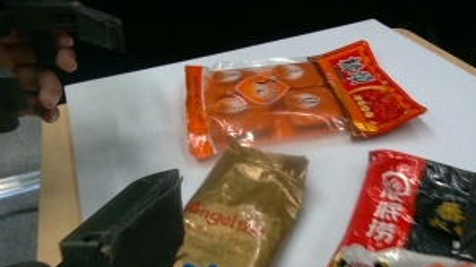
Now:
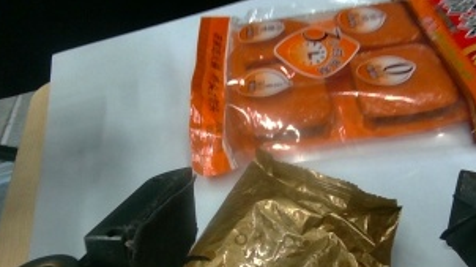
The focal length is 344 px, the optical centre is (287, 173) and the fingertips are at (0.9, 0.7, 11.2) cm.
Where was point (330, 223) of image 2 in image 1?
[273, 173]
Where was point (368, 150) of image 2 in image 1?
[293, 144]
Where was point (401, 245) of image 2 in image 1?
[311, 189]
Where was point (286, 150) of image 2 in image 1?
[245, 145]
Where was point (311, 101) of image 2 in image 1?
[260, 117]
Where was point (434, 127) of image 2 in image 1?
[330, 131]
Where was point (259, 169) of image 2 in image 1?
[231, 152]
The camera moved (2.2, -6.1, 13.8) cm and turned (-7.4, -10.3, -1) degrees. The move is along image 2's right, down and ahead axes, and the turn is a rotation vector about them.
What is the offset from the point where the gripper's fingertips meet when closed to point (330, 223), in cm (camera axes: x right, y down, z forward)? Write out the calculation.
Same point in image 1: (273, 173)
Lens distortion: small
With the camera's turn undone = (273, 173) rotated by (7.4, 10.3, 1) degrees = (336, 128)
Parallax in y = 128 - 223 = -95 px
Pixels from centre = 128 - 173 = -45 px
Depth = (focal length * move down - pixels from centre * move ahead) / parallax = (344 * (-6.1) - (-45) * 13.8) / (-95) = (-2098.4 - (-621)) / (-95) = -1477.4 / (-95) = 15.6 cm
Right of the camera = (x - centre x) * depth / focal length = (330 - 287) * 15.6 / 344 = 1.9 cm
Down from the camera = (y - centre y) * depth / focal length = (223 - 173) * 15.6 / 344 = 2.3 cm
From the fingertips = (right, down, depth) - fingertips = (1.9, 2.3, 15.6) - (0.9, 0.7, 11.2) = (1.0, 1.6, 4.4) cm
Between the fingers? no
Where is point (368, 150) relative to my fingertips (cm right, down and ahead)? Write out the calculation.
Same point in image 1: (293, 144)
Lens distortion: small
With the camera's turn undone = (293, 144) rotated by (7.4, 10.3, 1) degrees = (357, 98)
Parallax in y = 98 - 150 = -52 px
Pixels from centre = 98 - 173 = -75 px
Depth = (focal length * move down - pixels from centre * move ahead) / parallax = (344 * (-6.1) - (-75) * 13.8) / (-52) = (-2098.4 - (-1035)) / (-52) = -1063.4 / (-52) = 20.5 cm
Right of the camera = (x - centre x) * depth / focal length = (368 - 287) * 20.5 / 344 = 4.8 cm
Down from the camera = (y - centre y) * depth / focal length = (150 - 173) * 20.5 / 344 = -1.4 cm
From the fingertips = (right, down, depth) - fingertips = (4.8, -1.4, 20.5) - (0.9, 0.7, 11.2) = (3.9, -2.1, 9.3) cm
Between the fingers? no
